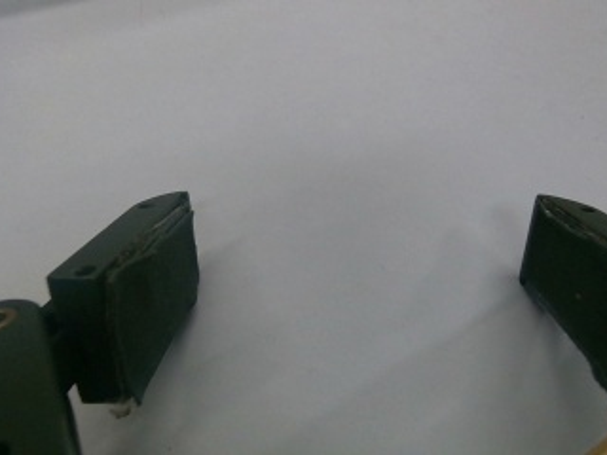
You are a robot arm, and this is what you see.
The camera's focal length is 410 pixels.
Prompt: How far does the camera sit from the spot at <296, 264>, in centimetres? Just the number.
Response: 10.7

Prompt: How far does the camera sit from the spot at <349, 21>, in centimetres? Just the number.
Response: 16.9

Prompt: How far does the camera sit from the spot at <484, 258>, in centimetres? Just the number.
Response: 10.6

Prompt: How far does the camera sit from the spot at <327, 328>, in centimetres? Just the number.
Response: 9.7

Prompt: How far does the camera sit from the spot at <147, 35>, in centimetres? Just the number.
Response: 16.7

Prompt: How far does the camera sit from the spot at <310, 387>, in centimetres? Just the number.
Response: 9.0

